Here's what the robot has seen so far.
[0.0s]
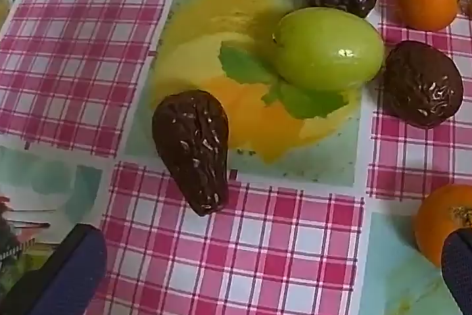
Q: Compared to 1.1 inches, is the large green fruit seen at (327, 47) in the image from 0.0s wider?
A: yes
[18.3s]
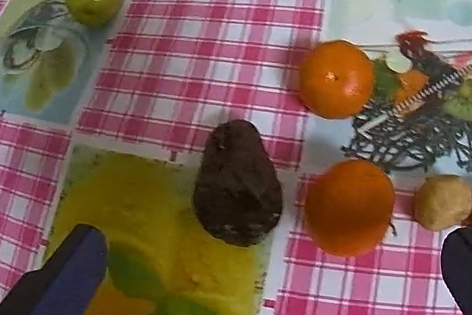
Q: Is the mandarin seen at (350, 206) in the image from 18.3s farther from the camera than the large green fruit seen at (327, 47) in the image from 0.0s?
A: no
